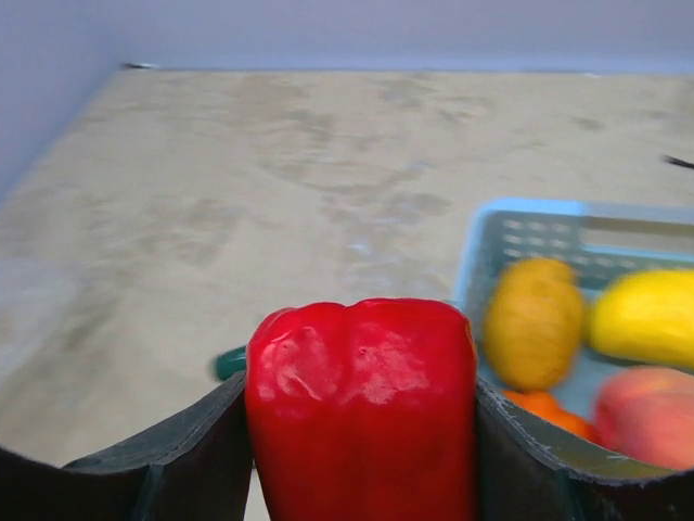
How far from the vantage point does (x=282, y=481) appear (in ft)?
0.35

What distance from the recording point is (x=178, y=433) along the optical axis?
0.292 ft

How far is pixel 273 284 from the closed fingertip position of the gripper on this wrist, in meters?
0.30

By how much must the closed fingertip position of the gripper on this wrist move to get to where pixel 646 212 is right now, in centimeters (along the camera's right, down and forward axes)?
(17.3, -6.6, 12.3)

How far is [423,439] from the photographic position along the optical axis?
0.10 m

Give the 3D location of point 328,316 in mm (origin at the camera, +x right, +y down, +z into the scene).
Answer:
(-5, 14, 119)

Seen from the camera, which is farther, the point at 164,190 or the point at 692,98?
the point at 164,190

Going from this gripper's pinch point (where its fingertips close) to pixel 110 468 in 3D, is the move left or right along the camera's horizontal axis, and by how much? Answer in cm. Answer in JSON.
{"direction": "left", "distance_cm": 3.7}

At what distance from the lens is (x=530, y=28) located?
466 millimetres

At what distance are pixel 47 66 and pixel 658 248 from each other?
31.40 inches

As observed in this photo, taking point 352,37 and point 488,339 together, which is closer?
point 488,339

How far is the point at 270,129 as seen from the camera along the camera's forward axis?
0.56 meters

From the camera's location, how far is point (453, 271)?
382 mm

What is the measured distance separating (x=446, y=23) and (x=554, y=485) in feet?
1.71

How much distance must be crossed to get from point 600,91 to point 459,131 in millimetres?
137

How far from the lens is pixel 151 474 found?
0.219 feet

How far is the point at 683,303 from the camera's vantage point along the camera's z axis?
260mm

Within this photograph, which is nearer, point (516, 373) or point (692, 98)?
point (516, 373)

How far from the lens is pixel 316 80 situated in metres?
0.59

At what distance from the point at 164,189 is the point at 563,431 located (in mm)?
551

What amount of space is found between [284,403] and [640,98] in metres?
0.46

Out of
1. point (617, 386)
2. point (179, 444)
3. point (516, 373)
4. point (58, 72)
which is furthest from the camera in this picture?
point (58, 72)

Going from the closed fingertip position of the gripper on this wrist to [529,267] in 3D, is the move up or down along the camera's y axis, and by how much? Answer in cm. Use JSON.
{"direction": "up", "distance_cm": 3.3}

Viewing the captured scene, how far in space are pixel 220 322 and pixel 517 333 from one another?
26.1 centimetres

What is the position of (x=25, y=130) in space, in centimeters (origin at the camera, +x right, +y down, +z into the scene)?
(-45.6, -18.4, 68.3)

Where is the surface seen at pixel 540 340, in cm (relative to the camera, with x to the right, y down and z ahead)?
(11.8, 4.9, 28.1)

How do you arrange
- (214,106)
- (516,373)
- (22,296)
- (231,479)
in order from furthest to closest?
1. (214,106)
2. (22,296)
3. (516,373)
4. (231,479)
